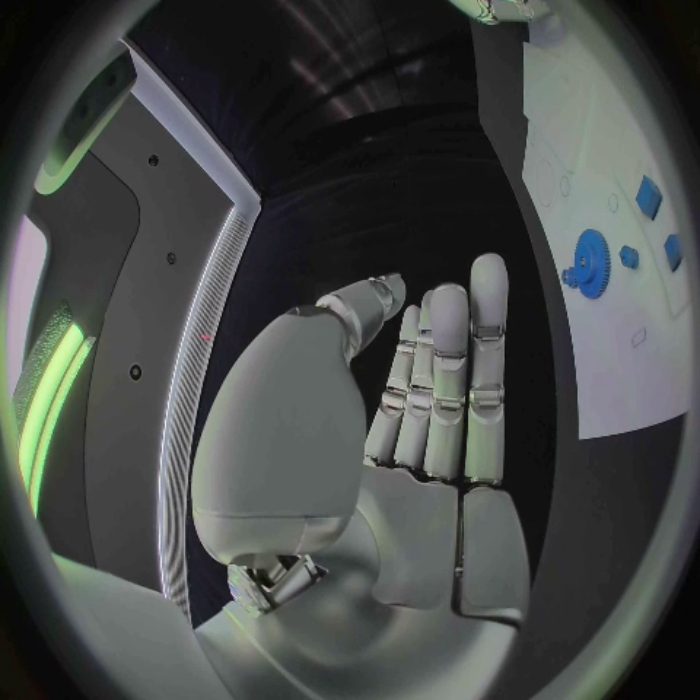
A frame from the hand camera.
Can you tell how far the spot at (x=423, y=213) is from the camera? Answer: about 815 mm
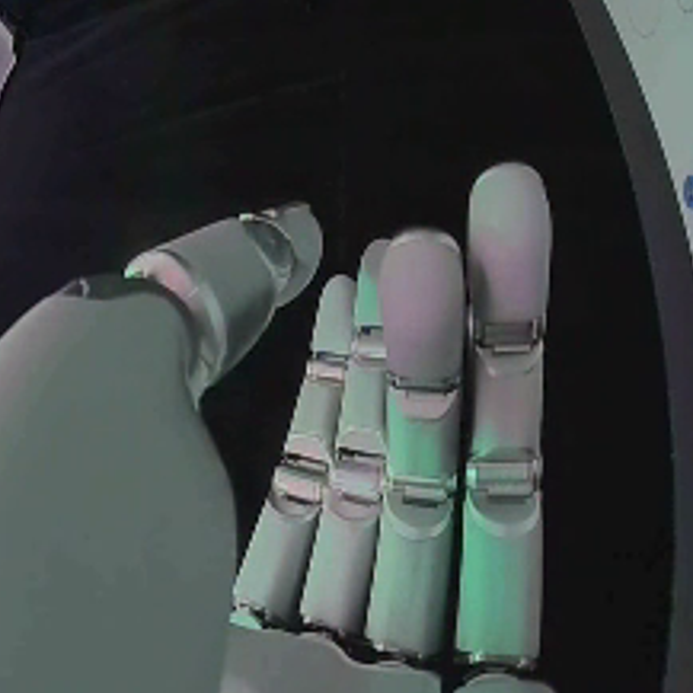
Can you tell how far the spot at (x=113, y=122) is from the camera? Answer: about 1013 mm
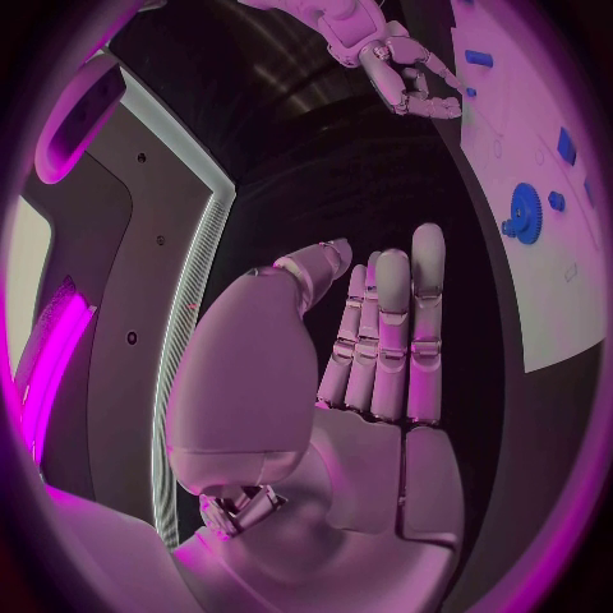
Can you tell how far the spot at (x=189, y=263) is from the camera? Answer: about 1363 mm
